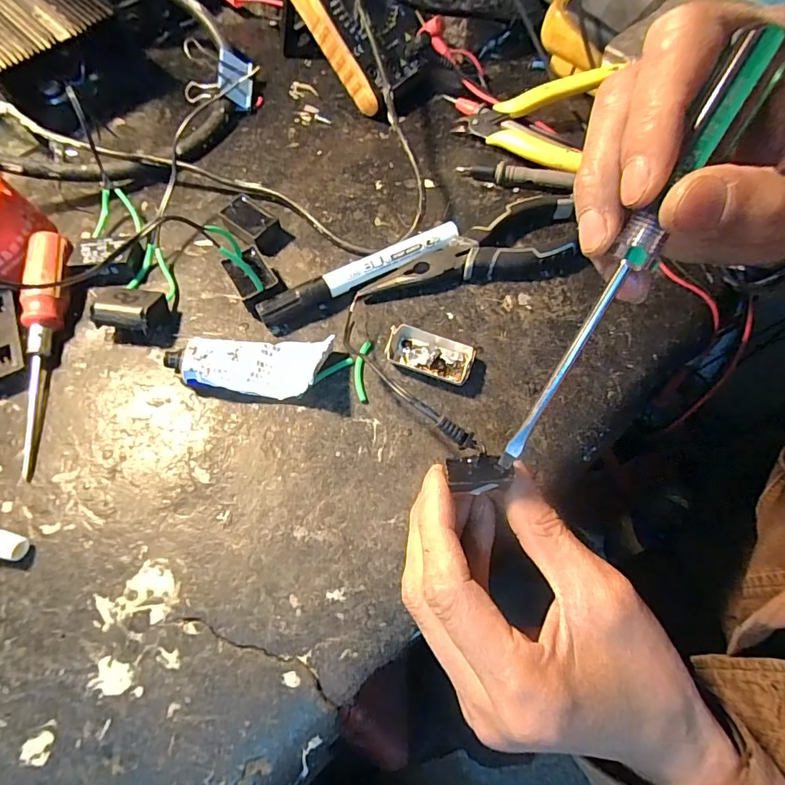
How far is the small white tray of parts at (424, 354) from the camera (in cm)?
28.1
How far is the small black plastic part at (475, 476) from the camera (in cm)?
20.5
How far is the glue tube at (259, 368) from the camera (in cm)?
27.0
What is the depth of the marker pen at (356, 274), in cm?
30.2
